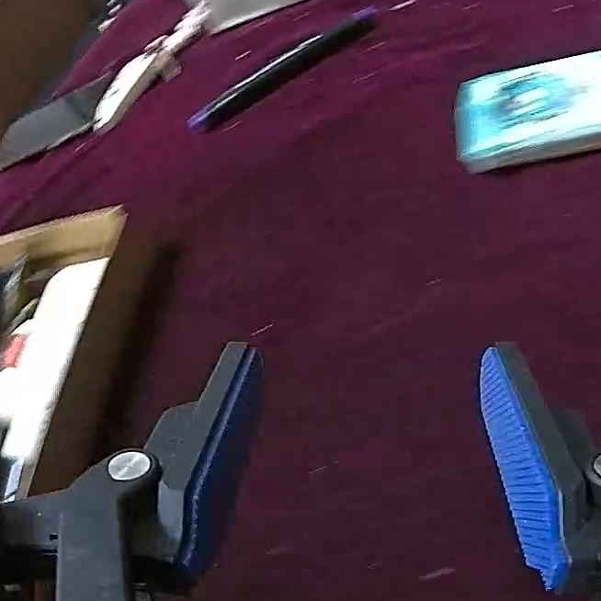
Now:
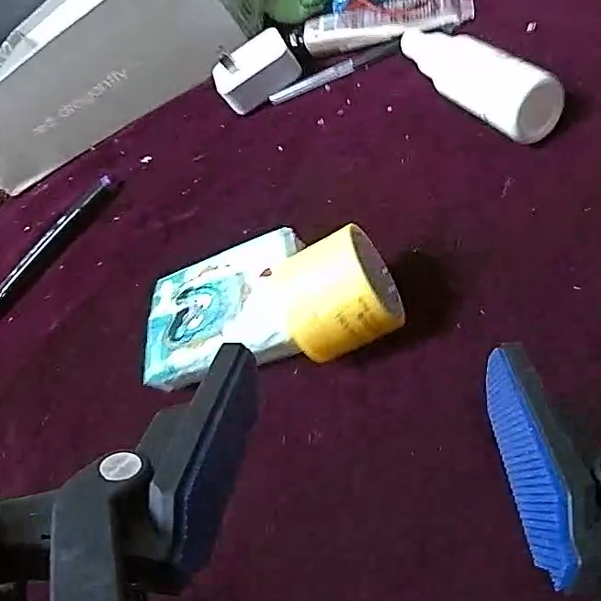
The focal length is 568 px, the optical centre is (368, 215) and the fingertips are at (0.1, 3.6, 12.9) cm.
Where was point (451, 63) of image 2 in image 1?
out of view
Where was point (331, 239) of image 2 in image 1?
out of view
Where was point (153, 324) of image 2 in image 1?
[469, 112]
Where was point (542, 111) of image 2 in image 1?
out of view
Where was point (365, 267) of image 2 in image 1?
out of view
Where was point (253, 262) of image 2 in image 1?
[579, 70]
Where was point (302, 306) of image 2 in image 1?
out of view
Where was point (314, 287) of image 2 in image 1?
out of view
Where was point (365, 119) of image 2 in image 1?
out of view
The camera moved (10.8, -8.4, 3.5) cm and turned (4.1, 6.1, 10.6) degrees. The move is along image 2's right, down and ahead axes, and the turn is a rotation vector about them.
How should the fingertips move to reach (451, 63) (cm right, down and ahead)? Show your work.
In image 1: out of view, so can't triangulate
Depth ≈ 24.2 cm
Right of the camera ≈ 3.7 cm
Down from the camera ≈ -6.7 cm
From the fingertips = (right, down, depth) − fingertips = (3.7, -6.7, 24.2) − (0.1, 3.6, 12.9) = (3.6, -10.3, 11.3) cm
Between the fingers? no
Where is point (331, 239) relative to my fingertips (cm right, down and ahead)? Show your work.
In image 1: out of view, so can't triangulate
Depth ≈ 19.0 cm
Right of the camera = (x − centre x) × depth / focal length = (331 − 368) × 19.0 / 568 = -1.2 cm
Down from the camera = (y − centre y) × depth / focal length = (239 − 215) × 19.0 / 568 = 0.8 cm
From the fingertips = (right, down, depth) − fingertips = (-1.2, 0.8, 19.0) − (0.1, 3.6, 12.9) = (-1.3, -2.8, 6.1) cm
Between the fingers? no
